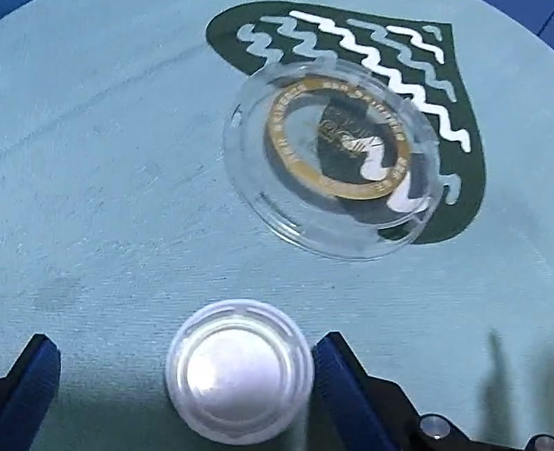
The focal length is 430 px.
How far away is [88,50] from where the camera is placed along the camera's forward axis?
0.167 meters

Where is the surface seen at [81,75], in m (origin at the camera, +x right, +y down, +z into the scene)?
(-0.080, -0.065, 0.159)

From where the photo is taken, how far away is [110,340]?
115mm

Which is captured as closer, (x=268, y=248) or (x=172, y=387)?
(x=172, y=387)

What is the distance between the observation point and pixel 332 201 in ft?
0.505

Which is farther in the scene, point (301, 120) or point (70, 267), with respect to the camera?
point (301, 120)

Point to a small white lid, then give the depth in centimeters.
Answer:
[238,370], 11.6 centimeters

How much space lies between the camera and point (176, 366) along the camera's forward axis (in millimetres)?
109

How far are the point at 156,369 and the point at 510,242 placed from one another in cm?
15.2

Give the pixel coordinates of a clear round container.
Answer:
(337, 159)

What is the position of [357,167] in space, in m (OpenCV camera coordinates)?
(0.032, -0.022, 0.164)

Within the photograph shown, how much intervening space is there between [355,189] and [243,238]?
4.8cm

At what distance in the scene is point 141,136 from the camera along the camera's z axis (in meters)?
0.150

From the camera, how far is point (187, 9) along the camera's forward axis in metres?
0.193

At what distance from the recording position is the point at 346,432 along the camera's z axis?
0.094 metres

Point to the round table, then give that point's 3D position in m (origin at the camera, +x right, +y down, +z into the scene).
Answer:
[64,179], at (-0.074, -0.017, 0.135)

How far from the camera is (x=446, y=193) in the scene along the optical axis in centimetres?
17.0

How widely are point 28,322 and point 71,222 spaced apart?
3.7cm

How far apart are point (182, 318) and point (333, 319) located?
0.048m

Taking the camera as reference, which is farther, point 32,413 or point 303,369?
point 303,369
